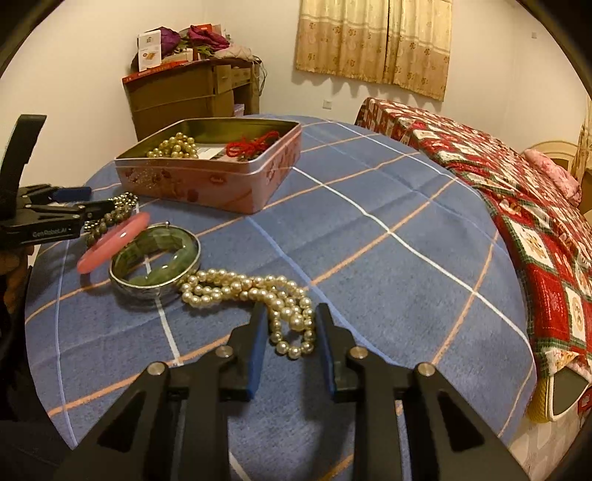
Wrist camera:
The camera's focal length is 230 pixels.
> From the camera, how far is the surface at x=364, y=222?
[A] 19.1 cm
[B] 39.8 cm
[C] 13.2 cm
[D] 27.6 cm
A
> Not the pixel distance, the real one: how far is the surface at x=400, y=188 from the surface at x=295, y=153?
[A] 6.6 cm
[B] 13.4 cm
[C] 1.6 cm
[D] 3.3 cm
B
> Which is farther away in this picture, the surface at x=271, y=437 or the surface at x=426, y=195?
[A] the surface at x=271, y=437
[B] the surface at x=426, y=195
B
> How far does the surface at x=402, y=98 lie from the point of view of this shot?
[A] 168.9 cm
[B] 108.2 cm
A
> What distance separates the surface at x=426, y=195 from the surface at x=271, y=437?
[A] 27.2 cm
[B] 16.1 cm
A
